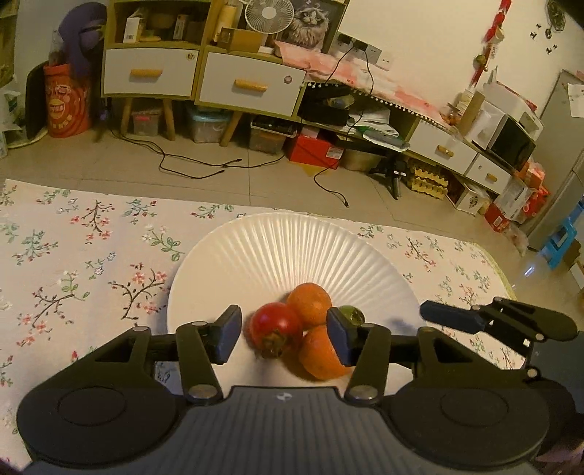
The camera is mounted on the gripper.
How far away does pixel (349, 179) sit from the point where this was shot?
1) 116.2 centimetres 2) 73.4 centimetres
1
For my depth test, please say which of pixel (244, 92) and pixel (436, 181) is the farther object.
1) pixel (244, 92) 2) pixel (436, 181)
2
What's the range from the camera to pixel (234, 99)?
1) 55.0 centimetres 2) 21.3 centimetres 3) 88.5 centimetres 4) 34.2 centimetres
3
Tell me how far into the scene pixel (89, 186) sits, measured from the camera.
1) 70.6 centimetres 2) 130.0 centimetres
1
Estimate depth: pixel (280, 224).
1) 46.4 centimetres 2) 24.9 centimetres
2
